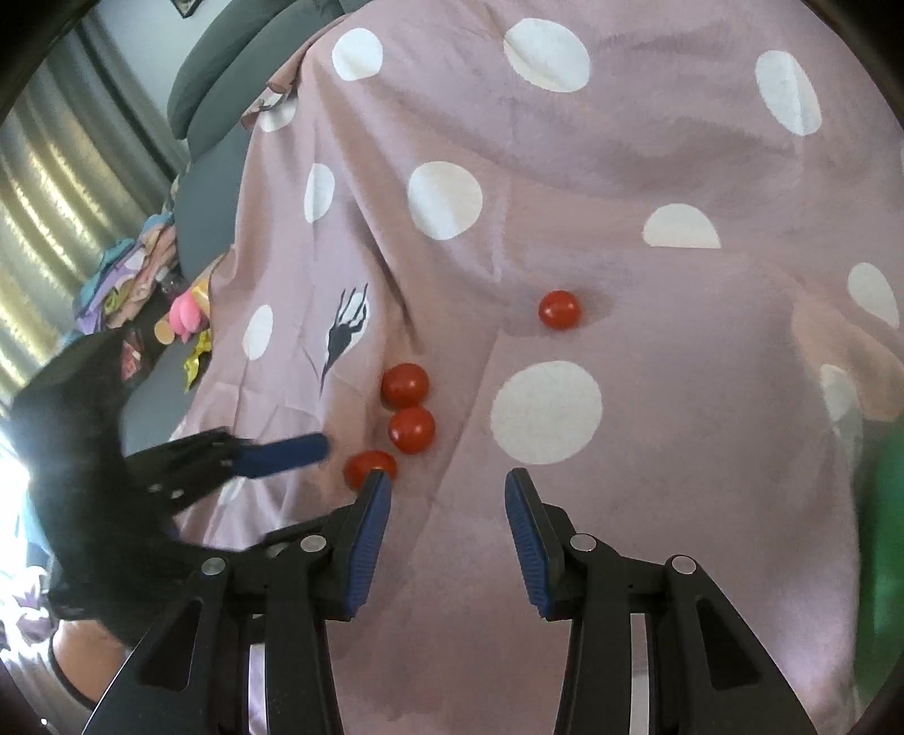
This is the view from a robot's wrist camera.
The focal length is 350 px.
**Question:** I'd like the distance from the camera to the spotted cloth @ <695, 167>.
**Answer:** That's 7.0in.

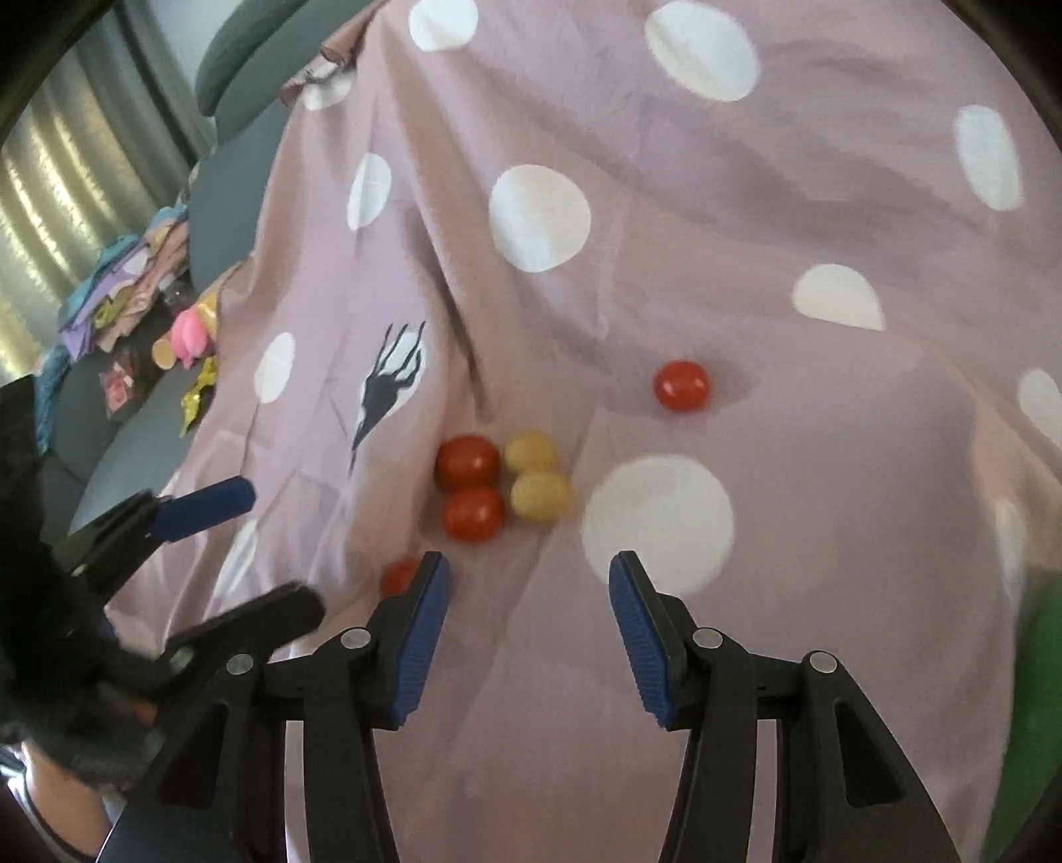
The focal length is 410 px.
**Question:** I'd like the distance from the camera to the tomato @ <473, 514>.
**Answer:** That's 7.1in.

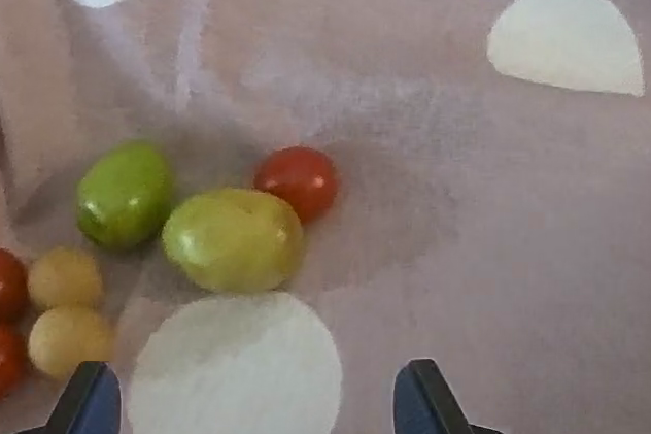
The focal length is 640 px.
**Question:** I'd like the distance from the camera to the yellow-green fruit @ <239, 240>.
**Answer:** That's 7.6in.

